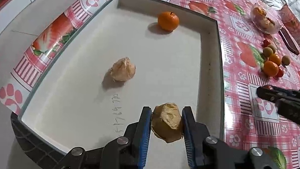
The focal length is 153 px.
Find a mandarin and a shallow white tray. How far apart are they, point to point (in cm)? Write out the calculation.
Mandarin: at (168, 20), depth ≈ 24.8 cm
Shallow white tray: at (209, 52), depth ≈ 25.9 cm
Offset across the image ≈ 9.0 cm
Depth offset = 25.9 - 24.8 = 1.1 cm
Distance = sqrt(offset across the image^2 + depth offset^2) = sqrt(9.0^2 + 1.1^2) = 9.1 cm
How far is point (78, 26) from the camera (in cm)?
22.0
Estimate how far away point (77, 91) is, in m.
0.16
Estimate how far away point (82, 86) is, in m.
0.17
